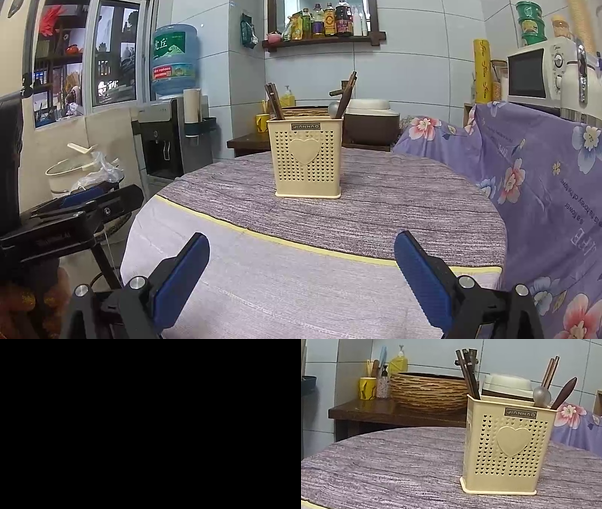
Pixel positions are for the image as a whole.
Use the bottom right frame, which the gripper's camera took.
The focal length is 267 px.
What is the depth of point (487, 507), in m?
0.406
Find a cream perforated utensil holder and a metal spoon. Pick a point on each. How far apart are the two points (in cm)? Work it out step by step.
Cream perforated utensil holder: pixel (505, 447), depth ≈ 42.2 cm
Metal spoon: pixel (542, 394), depth ≈ 44.5 cm
Difference in the image plane ≈ 11.6 cm
Depth difference = 44.5 - 42.2 = 2.3 cm
Distance = sqrt(difference in the image plane^2 + depth difference^2) = sqrt(11.6^2 + 2.3^2) = 11.8 cm
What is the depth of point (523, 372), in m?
1.365
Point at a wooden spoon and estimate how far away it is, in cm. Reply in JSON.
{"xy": [566, 392], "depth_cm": 40.0}
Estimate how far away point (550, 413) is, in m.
0.412
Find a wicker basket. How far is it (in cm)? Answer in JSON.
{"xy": [431, 392], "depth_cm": 96.7}
